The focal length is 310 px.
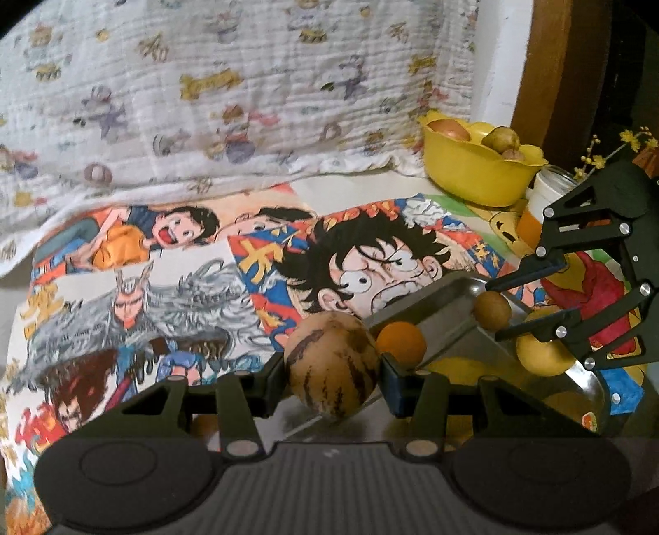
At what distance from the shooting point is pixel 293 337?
146mm

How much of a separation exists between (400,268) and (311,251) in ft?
0.291

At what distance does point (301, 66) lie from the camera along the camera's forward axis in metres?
0.299

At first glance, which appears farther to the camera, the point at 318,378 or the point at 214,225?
the point at 214,225

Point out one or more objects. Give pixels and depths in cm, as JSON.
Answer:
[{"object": "striped melon", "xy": [333, 366], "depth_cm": 13.1}, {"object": "yellow bowl", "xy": [474, 173], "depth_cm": 35.5}]

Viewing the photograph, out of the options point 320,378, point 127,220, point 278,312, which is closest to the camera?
point 320,378

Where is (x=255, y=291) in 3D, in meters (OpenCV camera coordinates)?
(-0.066, 0.005, 0.253)

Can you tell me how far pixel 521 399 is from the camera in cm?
7.7

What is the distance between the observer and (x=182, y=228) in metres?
0.311

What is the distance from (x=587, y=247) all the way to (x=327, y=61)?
349 mm

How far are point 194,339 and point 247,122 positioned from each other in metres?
0.258

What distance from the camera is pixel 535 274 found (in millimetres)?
168

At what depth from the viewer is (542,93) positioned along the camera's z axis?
359 mm

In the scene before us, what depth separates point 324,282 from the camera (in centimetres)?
27.2

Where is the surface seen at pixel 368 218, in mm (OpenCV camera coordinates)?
(41, -78, 346)

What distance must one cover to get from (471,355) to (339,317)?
13.7 centimetres

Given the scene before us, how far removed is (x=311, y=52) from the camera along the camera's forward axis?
291mm

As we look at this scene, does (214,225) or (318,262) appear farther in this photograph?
(214,225)
